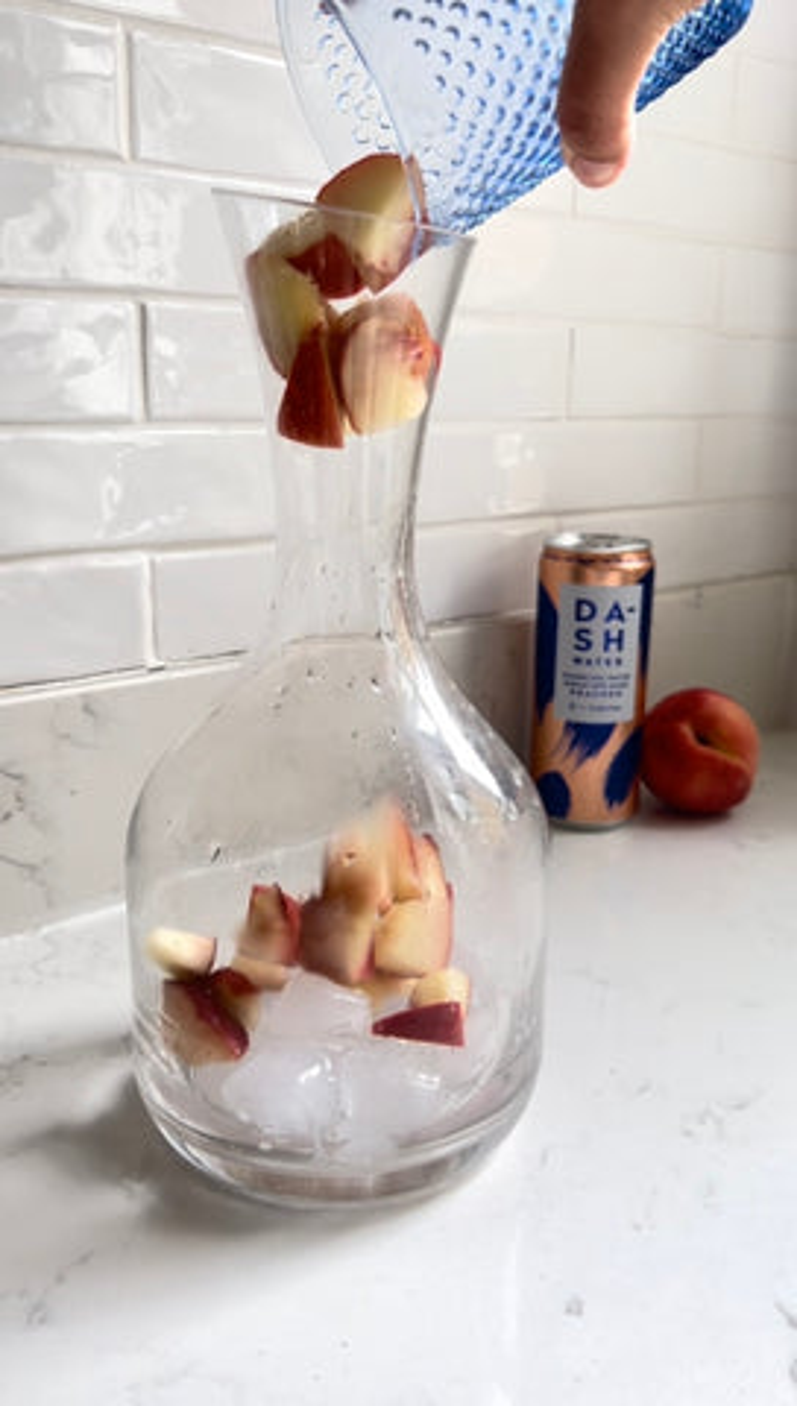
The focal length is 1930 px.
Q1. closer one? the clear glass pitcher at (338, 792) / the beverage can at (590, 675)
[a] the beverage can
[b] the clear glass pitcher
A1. [b] the clear glass pitcher

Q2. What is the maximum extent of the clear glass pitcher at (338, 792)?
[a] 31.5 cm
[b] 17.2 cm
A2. [a] 31.5 cm

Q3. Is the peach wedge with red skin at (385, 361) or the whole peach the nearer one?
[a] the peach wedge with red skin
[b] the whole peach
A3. [a] the peach wedge with red skin

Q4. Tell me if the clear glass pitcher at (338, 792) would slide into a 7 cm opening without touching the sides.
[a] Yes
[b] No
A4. [b] No

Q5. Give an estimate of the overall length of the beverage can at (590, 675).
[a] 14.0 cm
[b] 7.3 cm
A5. [a] 14.0 cm

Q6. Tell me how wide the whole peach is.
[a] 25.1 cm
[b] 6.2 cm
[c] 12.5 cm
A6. [b] 6.2 cm

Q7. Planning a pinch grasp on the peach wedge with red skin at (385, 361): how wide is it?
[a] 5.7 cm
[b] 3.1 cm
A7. [b] 3.1 cm

